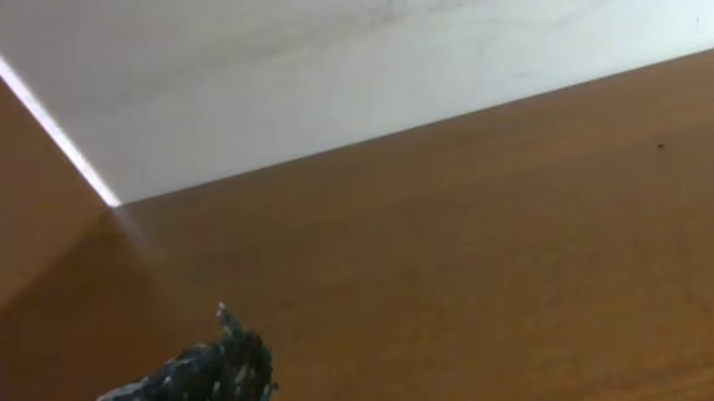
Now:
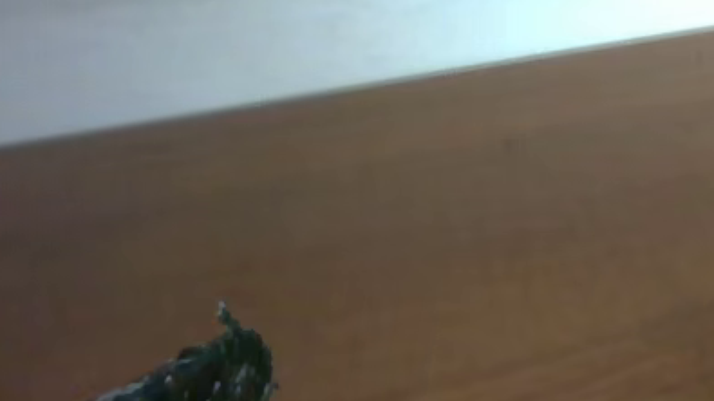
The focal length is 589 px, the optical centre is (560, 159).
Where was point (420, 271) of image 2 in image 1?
[580, 273]
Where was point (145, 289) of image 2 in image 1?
[336, 295]
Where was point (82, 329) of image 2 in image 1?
[288, 330]
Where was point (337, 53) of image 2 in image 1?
[489, 72]
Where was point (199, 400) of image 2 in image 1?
on the gripper
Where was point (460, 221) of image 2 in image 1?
[617, 222]
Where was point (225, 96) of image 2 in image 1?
[394, 121]
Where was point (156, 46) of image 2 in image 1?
[336, 80]
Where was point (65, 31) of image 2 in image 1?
[268, 75]
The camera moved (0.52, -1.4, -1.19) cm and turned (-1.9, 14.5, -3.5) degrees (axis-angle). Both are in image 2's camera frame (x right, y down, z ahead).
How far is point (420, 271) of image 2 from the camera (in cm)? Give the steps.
In image 1: (580, 273)
Lens distortion: small
Corrected for the turn = (580, 273) rotated by (1.9, -14.5, 3.5) degrees = (423, 252)
Disparity in y = 252 - 271 = -19 px
Pixels from centre = 252 - 159 = 93 px
Depth = (focal length * move down - pixels from centre * move ahead) / disparity = (589 * (-1.4) - 93 * (-1.19)) / (-19) = (-824.6 - (-110.67)) / (-19) = -713.93 / (-19) = 37.6 cm
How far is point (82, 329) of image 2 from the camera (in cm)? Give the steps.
In image 1: (288, 330)
Lens distortion: too large to triangulate
Depth by eye ~ 35.5 cm
